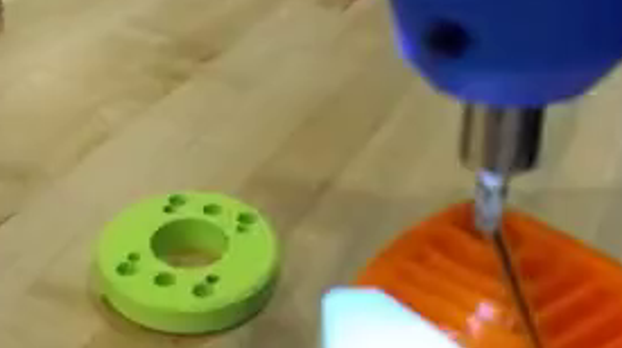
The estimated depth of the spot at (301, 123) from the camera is 53.9 centimeters.
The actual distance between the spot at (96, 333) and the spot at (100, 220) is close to 8.4 centimeters.
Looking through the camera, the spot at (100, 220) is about 44.1 centimeters away.
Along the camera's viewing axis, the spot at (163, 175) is 47.9 centimeters out.
